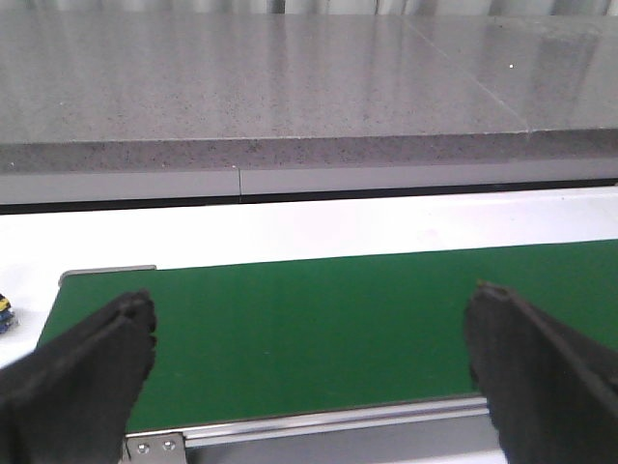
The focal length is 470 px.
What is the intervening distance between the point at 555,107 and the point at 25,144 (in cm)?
68.1

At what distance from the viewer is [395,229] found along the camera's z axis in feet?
1.925

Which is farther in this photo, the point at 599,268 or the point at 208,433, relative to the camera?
the point at 599,268

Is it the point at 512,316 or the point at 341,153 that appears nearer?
the point at 512,316

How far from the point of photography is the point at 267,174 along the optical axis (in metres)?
0.613

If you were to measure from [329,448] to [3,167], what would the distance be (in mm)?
477

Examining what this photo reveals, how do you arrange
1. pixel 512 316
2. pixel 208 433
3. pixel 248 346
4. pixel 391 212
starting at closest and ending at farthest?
1. pixel 512 316
2. pixel 208 433
3. pixel 248 346
4. pixel 391 212

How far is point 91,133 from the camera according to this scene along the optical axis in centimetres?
56.2

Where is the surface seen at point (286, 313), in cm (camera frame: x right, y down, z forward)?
(-1.9, 8.2, 37.9)

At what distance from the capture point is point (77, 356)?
7.5cm

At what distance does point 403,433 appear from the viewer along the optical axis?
14.42 inches

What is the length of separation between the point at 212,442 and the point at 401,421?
0.413 feet

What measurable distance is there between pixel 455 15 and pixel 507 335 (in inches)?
46.12

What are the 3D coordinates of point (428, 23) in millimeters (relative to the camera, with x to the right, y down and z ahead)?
(260, -410, 1047)

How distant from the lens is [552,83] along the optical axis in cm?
75.0

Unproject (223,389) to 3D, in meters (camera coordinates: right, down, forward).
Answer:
(-0.058, 0.121, 0.322)

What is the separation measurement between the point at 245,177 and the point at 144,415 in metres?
0.352

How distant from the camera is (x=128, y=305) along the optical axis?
9.3 cm

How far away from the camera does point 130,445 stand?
29.6cm

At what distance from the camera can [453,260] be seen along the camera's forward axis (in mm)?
437

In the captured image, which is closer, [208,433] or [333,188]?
[208,433]

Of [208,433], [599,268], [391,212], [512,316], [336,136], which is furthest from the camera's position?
[391,212]

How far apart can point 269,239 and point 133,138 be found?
0.198 meters
